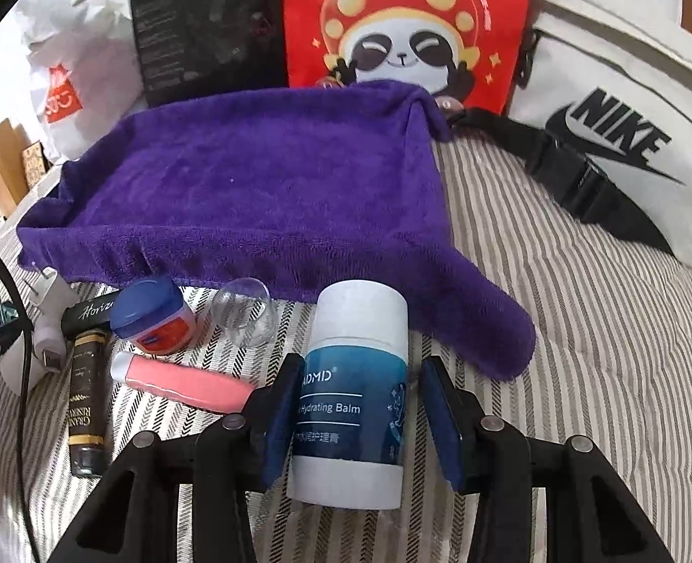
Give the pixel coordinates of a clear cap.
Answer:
(246, 312)

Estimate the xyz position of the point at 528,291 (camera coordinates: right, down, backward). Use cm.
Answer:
(9.9, 0.5, -14.8)

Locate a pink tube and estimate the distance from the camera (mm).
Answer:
(180, 388), 109 mm

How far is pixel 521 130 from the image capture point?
0.234m

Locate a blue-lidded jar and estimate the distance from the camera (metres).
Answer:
[153,317], 0.107 metres

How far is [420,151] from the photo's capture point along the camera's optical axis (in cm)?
17.3

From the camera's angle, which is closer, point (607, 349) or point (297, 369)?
point (297, 369)

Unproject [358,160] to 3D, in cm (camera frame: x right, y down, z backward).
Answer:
(0.9, -8.9, -21.9)

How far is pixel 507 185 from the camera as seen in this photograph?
213 millimetres

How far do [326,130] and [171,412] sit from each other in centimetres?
24.2

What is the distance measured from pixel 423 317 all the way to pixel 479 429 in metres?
0.062

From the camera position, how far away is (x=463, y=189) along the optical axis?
20.6 centimetres

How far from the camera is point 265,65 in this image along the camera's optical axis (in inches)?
10.62

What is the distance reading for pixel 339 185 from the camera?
19.9 centimetres

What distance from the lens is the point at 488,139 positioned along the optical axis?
257 mm

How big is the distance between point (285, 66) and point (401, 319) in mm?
304

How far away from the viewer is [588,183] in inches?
6.64

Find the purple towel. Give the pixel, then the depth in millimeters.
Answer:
(256, 193), 196 millimeters

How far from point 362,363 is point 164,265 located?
0.366 feet

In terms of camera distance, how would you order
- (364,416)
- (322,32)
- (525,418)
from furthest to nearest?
(322,32) > (525,418) > (364,416)

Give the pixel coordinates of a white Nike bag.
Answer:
(636, 142)

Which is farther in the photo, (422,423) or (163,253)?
(163,253)
